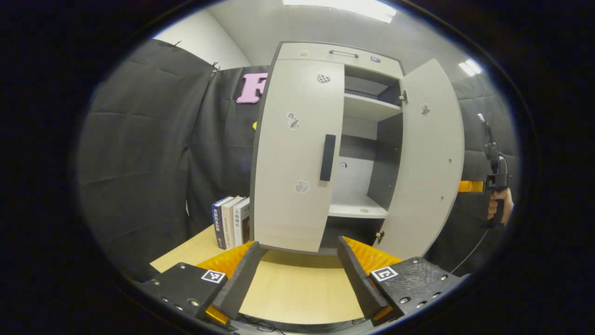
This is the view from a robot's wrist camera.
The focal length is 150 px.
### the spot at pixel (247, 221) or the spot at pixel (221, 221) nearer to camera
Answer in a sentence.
Looking at the spot at pixel (247, 221) and the spot at pixel (221, 221), what sits nearer the lens is the spot at pixel (221, 221).

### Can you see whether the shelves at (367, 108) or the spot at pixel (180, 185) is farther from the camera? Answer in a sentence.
For the shelves at (367, 108) versus the spot at pixel (180, 185), the deeper object is the spot at pixel (180, 185).

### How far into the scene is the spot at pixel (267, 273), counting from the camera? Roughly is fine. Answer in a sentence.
In this image, the depth of the spot at pixel (267, 273) is roughly 0.46 m.

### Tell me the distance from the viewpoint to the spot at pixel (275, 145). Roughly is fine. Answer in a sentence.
The depth at the spot at pixel (275, 145) is 0.46 m.

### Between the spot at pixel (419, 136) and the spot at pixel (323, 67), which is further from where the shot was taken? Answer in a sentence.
From the camera's viewpoint, the farther of the spot at pixel (323, 67) and the spot at pixel (419, 136) is the spot at pixel (323, 67).

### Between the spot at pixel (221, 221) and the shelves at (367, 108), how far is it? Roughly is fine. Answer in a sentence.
The segment joining the shelves at (367, 108) and the spot at pixel (221, 221) has a length of 0.82 m.

